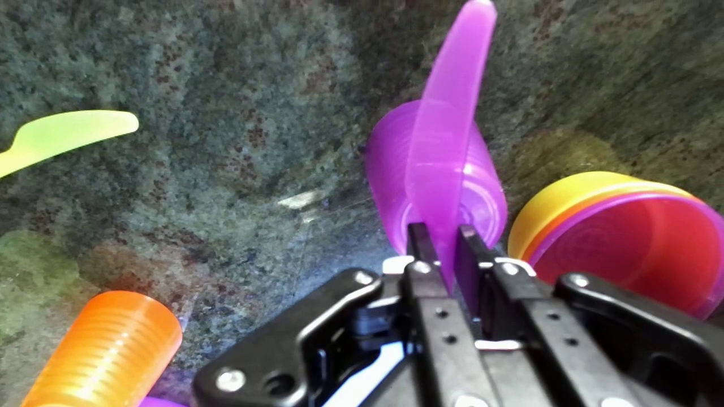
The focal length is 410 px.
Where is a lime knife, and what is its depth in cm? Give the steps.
Position in the image: (54, 134)
Edge pixels: (57, 114), (69, 150)
Apparent size = sqrt((69 - 57)**2 + (150 - 114)**2) = 38 px
Real size ~ 2.2 cm
Depth = focal length * real size / apparent size = 410 * 2.2 / 38 = 23.7 cm
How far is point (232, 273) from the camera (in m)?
0.307
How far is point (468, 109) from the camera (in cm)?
14.7
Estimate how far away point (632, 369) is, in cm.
10.4
